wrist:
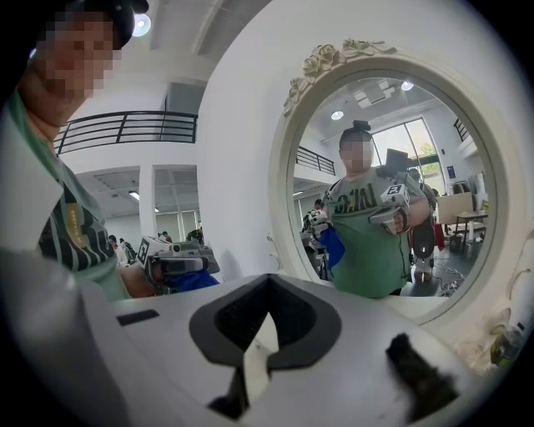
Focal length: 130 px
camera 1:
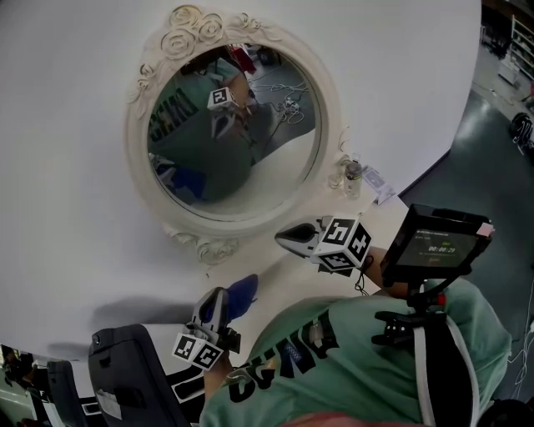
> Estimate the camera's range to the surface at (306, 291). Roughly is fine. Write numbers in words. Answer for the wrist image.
seventy-three millimetres
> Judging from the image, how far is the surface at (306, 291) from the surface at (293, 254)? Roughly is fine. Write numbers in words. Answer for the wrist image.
two hundred eighty-three millimetres
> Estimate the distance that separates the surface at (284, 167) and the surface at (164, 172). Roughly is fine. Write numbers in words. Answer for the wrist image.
two thousand nine hundred four millimetres
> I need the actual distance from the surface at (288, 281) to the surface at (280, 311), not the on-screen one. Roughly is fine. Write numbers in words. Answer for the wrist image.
twenty-five millimetres
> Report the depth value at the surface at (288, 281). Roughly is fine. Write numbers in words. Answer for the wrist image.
ninety-two millimetres
